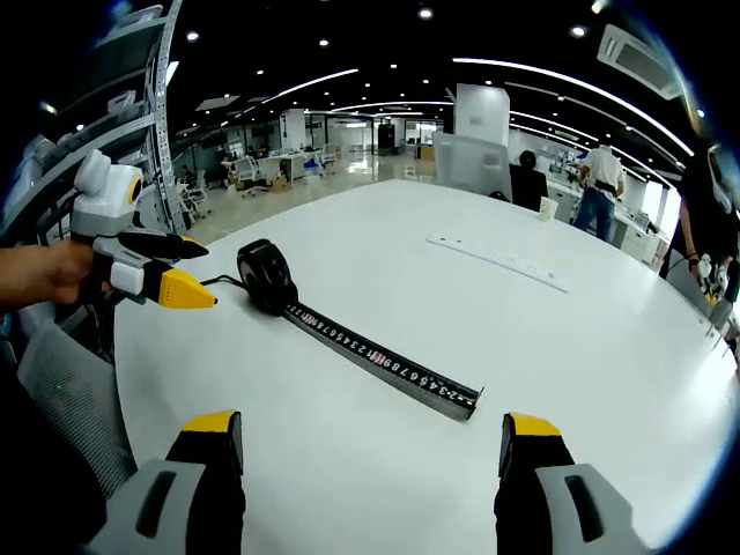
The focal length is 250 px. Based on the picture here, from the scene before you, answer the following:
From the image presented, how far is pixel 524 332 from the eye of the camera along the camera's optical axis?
0.857 ft

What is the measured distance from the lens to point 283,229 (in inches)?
21.26

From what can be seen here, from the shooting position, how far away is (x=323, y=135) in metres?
4.89

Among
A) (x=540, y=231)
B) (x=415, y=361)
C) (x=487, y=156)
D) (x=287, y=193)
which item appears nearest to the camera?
(x=415, y=361)

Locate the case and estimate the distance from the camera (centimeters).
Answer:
(267, 276), 26.9 centimeters

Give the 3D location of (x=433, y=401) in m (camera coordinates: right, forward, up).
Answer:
(0.052, 0.194, -0.093)

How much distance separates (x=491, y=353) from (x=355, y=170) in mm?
5102

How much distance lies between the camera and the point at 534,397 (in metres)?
0.19

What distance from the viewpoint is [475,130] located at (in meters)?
4.15

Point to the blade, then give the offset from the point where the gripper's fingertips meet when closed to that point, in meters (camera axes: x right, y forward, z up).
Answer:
[376, 362], offset (0.000, 0.100, -0.002)

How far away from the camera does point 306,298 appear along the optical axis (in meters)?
0.32

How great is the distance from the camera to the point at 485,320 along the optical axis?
0.921 ft

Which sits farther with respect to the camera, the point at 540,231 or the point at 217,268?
the point at 540,231

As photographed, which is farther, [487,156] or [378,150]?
[378,150]

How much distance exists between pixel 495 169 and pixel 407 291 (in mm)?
1117

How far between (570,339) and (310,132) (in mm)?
6312

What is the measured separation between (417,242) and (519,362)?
0.30 m

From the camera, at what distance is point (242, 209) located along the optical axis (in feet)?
11.00

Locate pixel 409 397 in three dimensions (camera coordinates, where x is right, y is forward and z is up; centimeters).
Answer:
(3.3, 20.5, -9.1)
